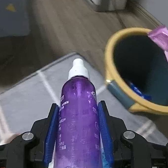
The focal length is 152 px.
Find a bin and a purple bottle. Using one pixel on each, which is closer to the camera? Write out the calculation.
Bin: at (129, 104), depth ≈ 27.1 cm
Purple bottle: at (78, 129), depth ≈ 9.0 cm
Comparison: 9.0 < 27.1
Answer: purple bottle
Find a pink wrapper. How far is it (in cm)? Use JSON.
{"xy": [164, 39], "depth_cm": 25.8}
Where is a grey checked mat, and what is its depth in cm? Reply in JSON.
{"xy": [20, 104], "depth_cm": 28.5}
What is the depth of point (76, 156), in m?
0.076
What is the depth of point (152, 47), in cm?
42.7
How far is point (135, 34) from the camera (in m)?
0.401
